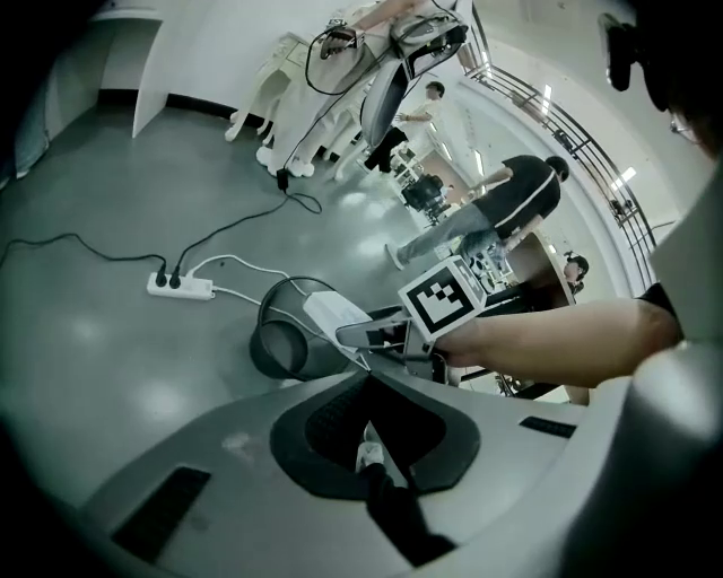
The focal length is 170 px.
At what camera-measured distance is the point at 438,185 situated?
3.138 m

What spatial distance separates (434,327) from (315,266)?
0.707 metres

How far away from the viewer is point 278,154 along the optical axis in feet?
2.416

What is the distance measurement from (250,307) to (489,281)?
9.969 ft

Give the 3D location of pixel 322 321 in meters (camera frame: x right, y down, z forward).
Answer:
(-0.065, 0.050, 0.251)

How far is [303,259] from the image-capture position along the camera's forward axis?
0.750 meters

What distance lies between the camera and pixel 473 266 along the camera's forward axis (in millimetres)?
2478

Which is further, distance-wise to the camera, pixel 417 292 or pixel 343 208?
pixel 343 208

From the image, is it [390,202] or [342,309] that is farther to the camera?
[390,202]

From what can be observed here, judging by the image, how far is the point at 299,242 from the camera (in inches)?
30.87

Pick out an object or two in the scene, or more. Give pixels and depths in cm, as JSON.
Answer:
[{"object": "carton", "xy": [329, 309], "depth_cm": 25.4}, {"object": "bin", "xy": [284, 344], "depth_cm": 50.1}]

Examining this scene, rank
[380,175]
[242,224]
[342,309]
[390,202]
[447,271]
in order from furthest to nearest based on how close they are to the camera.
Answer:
[380,175] → [390,202] → [242,224] → [342,309] → [447,271]

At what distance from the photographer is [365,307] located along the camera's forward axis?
0.901m

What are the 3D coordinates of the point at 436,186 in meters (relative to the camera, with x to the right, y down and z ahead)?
(1.493, -2.142, 3.145)

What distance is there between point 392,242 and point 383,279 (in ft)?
2.070

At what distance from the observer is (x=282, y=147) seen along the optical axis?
27.64 inches

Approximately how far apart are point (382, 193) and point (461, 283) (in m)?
2.659

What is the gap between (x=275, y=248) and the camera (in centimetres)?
66.3
